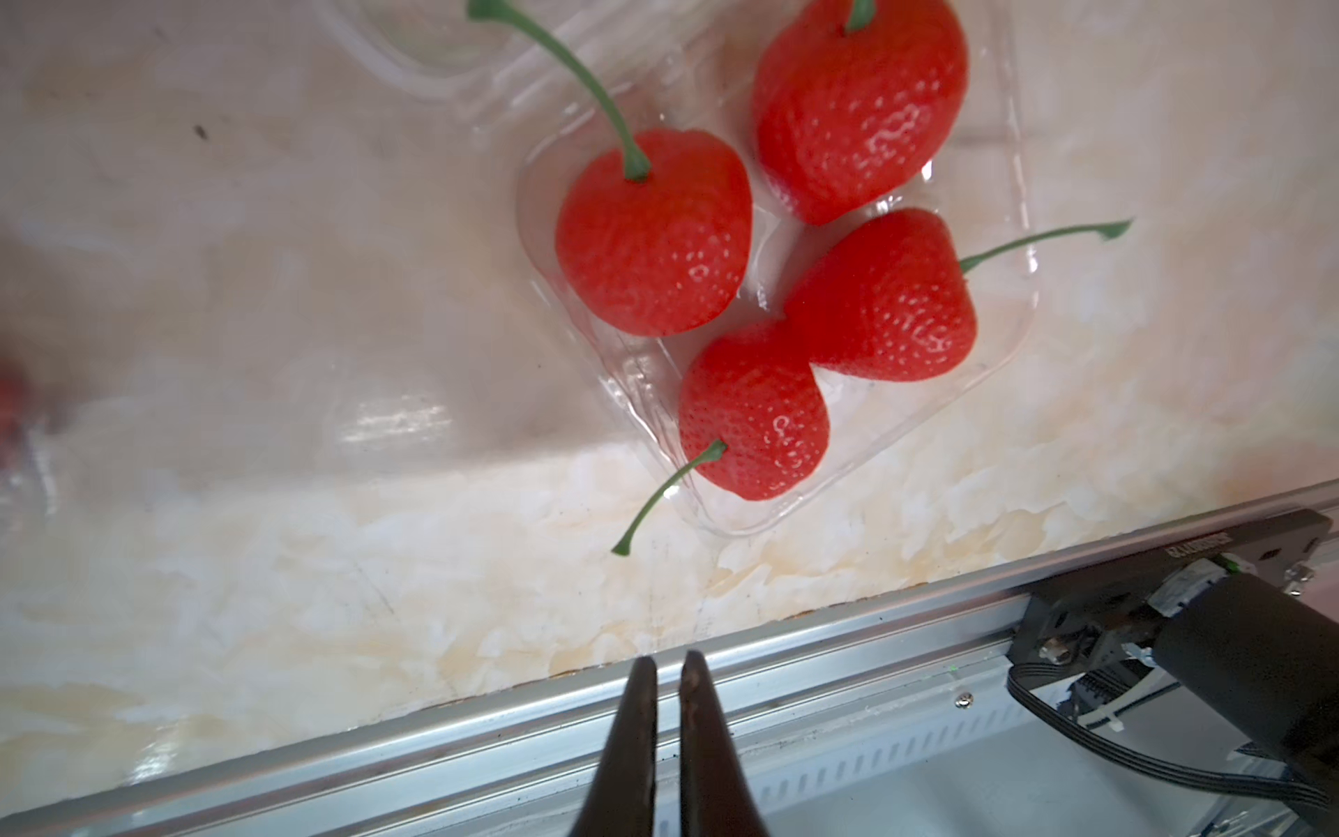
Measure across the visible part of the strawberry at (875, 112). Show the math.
Physical size ≈ 3.9 cm
Endpoints: (752, 112), (958, 112)
Size in the image = 958 - 752 = 206 px
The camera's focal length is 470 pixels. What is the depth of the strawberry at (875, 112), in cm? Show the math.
Depth = focal length * physical size / size in the image = 470 * 3.9 / 206 = 8.9 cm
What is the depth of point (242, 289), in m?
0.098
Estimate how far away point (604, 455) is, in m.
0.136
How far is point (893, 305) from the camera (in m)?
0.101
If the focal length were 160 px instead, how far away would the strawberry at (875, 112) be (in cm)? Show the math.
Depth = focal length * physical size / size in the image = 160 * 3.9 / 206 = 3.0 cm
